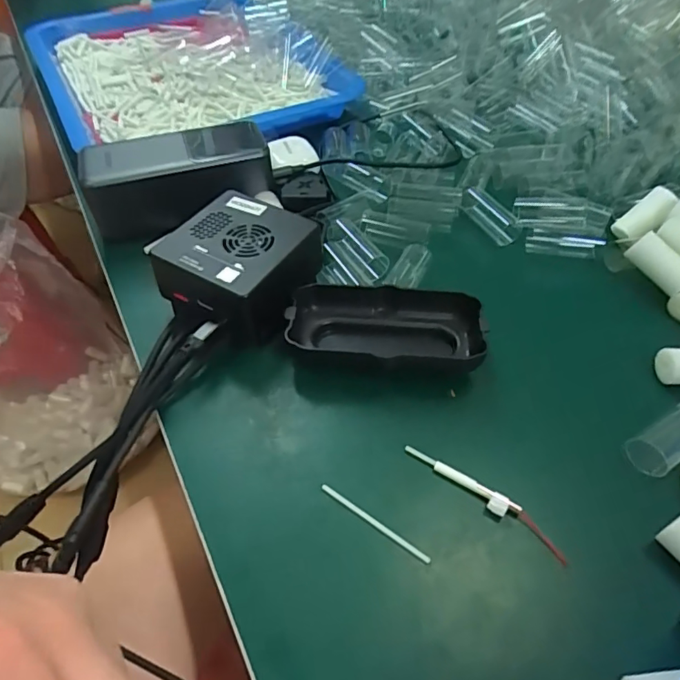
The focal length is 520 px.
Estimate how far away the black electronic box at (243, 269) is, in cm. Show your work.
Opposite edges: (175, 312), (311, 220)
Actual size ≈ 10.2 cm
Size in pixels = sqrt((311 - 175)^2 + (312 - 220)^2) = 164 px
Depth = focal length * actual size / size in pixels = 520 * 10.2 / 164 = 32.3 cm
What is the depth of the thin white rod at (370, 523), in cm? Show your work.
Opposite edges: (321, 486), (430, 562)
Actual size ≈ 6.3 cm
Size in pixels = sqrt((430 - 321)^2 + (562 - 486)^2) = 133 px
Depth = focal length * actual size / size in pixels = 520 * 6.3 / 133 = 24.6 cm
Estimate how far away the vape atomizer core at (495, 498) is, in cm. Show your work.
Opposite edges: (405, 446), (564, 557)
Actual size ≈ 9.4 cm
Size in pixels = sqrt((564 - 405)^2 + (557 - 446)^2) = 194 px
Depth = focal length * actual size / size in pixels = 520 * 9.4 / 194 = 25.2 cm
